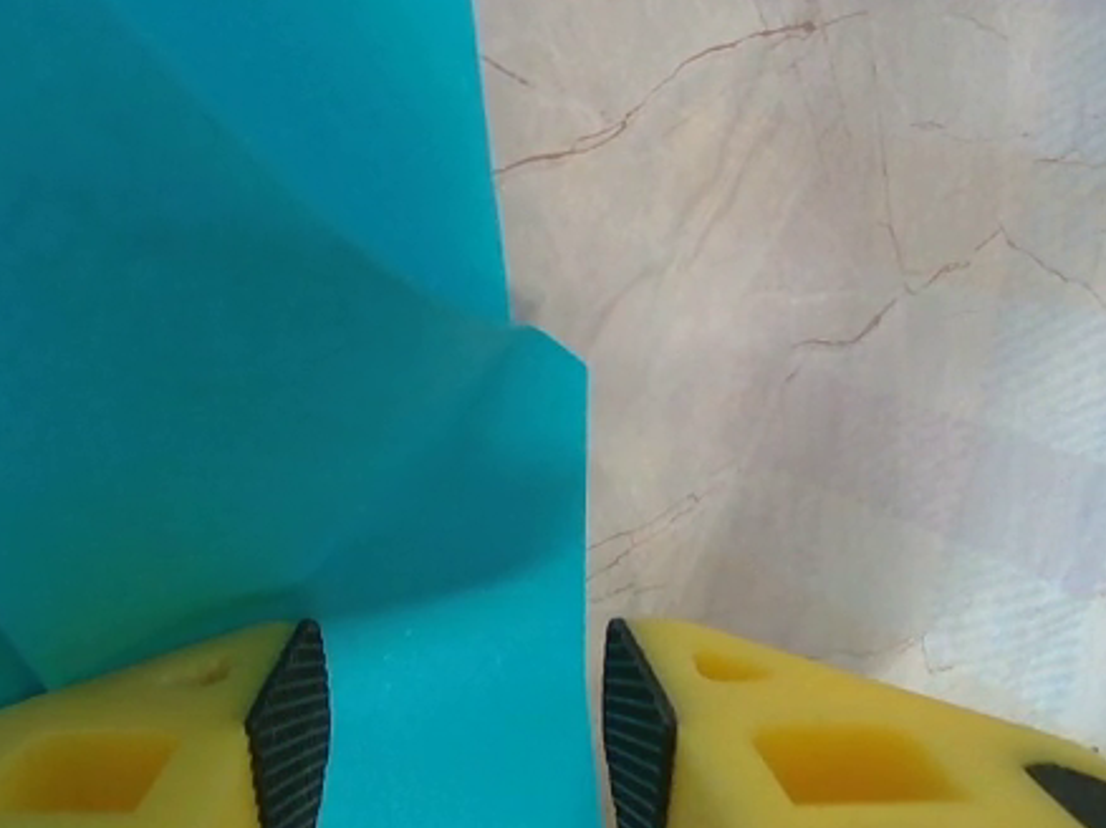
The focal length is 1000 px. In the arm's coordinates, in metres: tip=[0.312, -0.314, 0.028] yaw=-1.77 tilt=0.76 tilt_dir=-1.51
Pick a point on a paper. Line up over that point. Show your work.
Paper: at (109, 190)
Going straight down, the gripper lands at: (396, 626)
Gap right in the image ≈ -0.025 m
Gap up in the image ≈ 0.047 m
Image right, in the arm's axes = (cos(yaw), sin(yaw)) = (cos(-1.77), sin(-1.77)) = (-0.198, -0.980)
Image up, in the arm's axes = (-sin(yaw), cos(yaw)) = (0.980, -0.198)
Move = gap right × image right + gap up × image up = -0.025 × (-0.198, -0.980) + 0.047 × (0.980, -0.198) = (0.051, 0.015) m
New position = tip + move = (0.312, -0.314) + (0.051, 0.015) = (0.363, -0.299) m
Length of the move = √(0.051² + 0.015²) = 0.053 m
Lined up before moving (within 0.02 m)? 0.053 ≥ 0.02, so no
